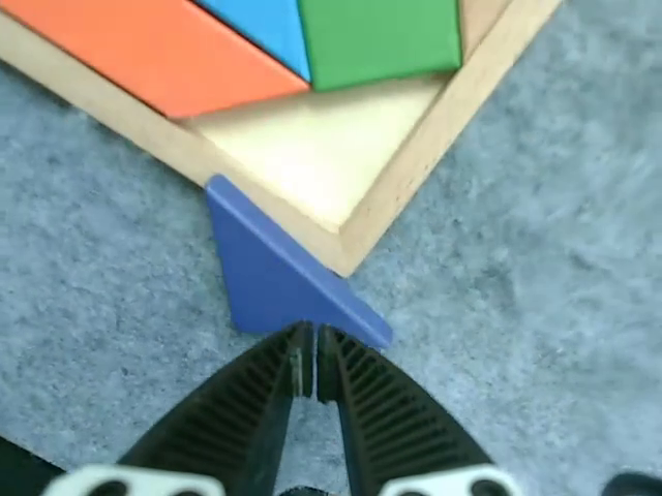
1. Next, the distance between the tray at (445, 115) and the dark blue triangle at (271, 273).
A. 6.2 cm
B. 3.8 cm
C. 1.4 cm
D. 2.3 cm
A
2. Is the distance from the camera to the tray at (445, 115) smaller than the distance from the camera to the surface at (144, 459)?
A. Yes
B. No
B
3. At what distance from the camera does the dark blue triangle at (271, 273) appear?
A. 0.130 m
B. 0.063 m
A
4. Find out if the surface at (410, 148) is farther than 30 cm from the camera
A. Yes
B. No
B
